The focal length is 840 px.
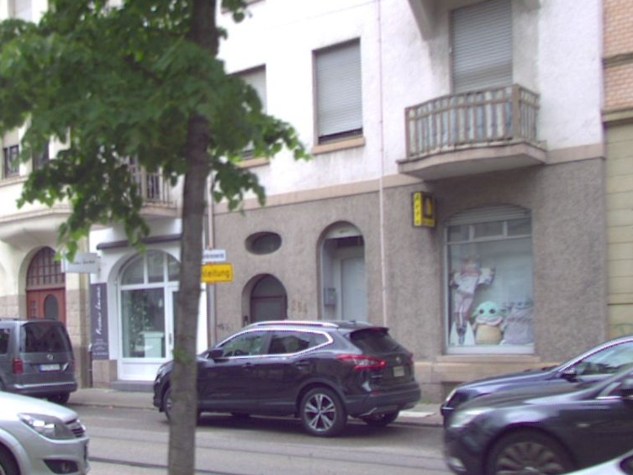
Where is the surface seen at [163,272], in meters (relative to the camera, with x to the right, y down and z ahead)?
(-3.60, 0.78, 19.54)

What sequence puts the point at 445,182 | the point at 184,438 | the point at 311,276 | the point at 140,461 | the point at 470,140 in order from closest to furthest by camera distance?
the point at 140,461, the point at 184,438, the point at 470,140, the point at 445,182, the point at 311,276

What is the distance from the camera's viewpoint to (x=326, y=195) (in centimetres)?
1709

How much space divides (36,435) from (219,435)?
5777 mm

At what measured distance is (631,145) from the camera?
560 inches

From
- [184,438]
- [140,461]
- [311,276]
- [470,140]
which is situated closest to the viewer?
[140,461]

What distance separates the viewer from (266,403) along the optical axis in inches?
474

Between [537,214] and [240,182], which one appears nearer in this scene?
[240,182]

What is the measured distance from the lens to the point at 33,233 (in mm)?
20973

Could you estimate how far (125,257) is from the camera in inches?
785

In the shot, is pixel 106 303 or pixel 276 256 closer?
pixel 276 256

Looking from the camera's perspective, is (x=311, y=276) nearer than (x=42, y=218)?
Yes

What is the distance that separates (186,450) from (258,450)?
37.8 inches

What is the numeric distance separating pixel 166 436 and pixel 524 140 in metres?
7.02

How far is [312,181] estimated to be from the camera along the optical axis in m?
17.3

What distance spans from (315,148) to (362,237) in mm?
14536

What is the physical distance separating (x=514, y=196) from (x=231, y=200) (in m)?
10.7

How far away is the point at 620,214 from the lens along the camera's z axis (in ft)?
46.7

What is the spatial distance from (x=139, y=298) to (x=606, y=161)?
11.7 meters

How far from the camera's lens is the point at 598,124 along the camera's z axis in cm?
1433

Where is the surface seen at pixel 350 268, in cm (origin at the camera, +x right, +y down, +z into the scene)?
(65, 63, 1761)

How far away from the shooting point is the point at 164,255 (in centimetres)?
1954

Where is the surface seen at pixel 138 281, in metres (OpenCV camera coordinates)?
(-4.61, 1.07, 21.32)
